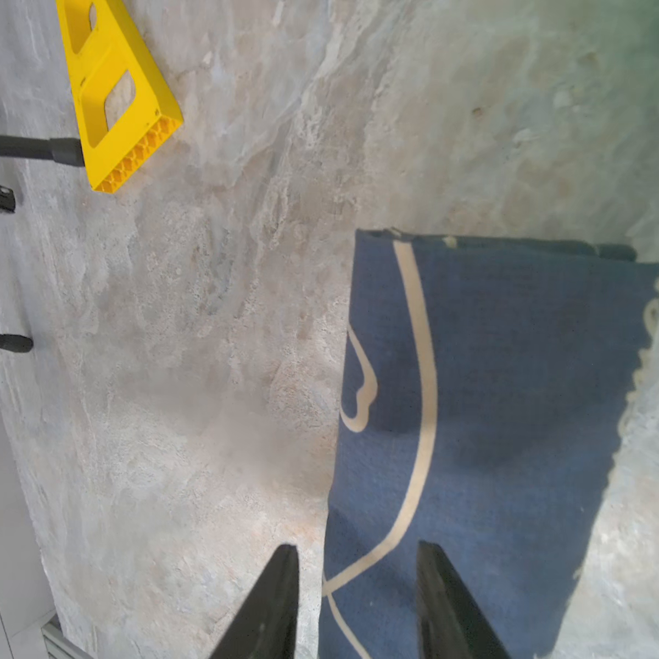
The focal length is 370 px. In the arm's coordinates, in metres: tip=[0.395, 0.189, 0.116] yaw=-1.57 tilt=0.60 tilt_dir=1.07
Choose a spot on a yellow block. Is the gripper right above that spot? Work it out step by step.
Yellow block: at (106, 51)
Spot straight below the gripper: (470, 415)
Gap right in the picture: about -0.248 m
Gap up in the picture: about 0.198 m
Picture right, in the arm's axes = (cos(yaw), sin(yaw)) = (cos(-1.57), sin(-1.57)) = (0.001, -1.000)
Picture up, in the arm's axes = (-sin(yaw), cos(yaw)) = (1.000, 0.001)
Move = gap right * picture right + gap up * picture up = -0.248 * (0.001, -1.000) + 0.198 * (1.000, 0.001) = (0.198, 0.248) m
New position = tip + move = (0.395, 0.189) + (0.198, 0.248) = (0.593, 0.437) m
Length of the move = sqrt(0.198^2 + 0.248^2) = 0.317 m
Lined up (within 0.02 m)? 0.317 >= 0.02, so no
